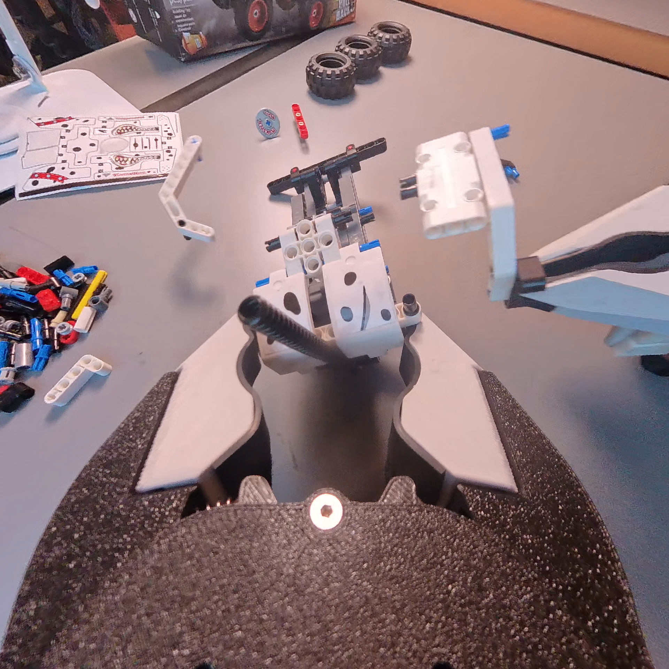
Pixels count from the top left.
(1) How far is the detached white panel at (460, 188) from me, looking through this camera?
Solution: Roughly 11.4 centimeters
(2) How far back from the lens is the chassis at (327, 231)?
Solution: Roughly 12.3 centimeters
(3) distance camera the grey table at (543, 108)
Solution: Roughly 32.4 centimeters
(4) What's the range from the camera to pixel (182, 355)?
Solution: Roughly 17.8 centimeters
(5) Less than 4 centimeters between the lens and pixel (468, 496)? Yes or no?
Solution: No
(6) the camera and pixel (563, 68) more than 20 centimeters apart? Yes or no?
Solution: Yes
